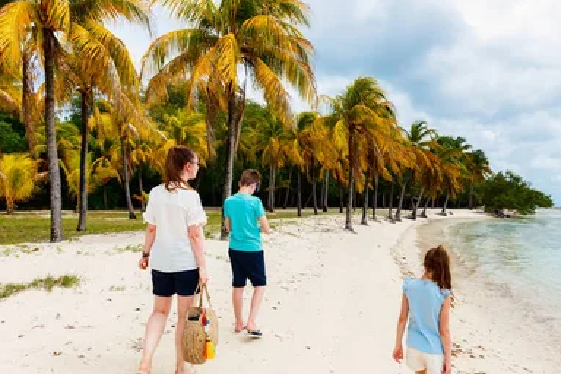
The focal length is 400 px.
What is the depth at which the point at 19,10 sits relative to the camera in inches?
378

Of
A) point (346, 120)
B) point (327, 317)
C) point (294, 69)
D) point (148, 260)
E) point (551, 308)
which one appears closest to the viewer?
point (148, 260)

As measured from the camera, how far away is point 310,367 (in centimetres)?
422

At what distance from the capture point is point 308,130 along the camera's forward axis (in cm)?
2856

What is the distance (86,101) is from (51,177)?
5.09 metres

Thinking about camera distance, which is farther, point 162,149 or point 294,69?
point 162,149

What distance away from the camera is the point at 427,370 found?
2.88 meters

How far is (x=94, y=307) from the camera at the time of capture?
552cm

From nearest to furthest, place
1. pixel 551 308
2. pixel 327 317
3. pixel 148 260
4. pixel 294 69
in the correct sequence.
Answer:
pixel 148 260 → pixel 327 317 → pixel 551 308 → pixel 294 69

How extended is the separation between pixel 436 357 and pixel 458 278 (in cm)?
991

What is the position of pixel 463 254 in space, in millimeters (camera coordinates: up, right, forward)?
(-3057, 8260, 16950)

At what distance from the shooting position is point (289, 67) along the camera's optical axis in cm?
1341

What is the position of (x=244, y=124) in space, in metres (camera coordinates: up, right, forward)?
(6.12, -3.35, 39.98)

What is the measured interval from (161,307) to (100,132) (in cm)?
2416

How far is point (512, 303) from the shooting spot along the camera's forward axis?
889 centimetres

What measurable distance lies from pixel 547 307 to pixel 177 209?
9.17 metres

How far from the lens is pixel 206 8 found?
41.9ft

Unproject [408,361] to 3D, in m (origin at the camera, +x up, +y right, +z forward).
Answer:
(-1.33, 0.98, 2.89)

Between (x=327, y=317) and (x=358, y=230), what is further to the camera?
(x=358, y=230)

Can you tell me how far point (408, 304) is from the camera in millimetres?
2990

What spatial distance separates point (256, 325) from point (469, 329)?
4082 millimetres

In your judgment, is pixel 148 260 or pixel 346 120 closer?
pixel 148 260

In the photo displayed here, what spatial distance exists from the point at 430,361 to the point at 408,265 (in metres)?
11.0
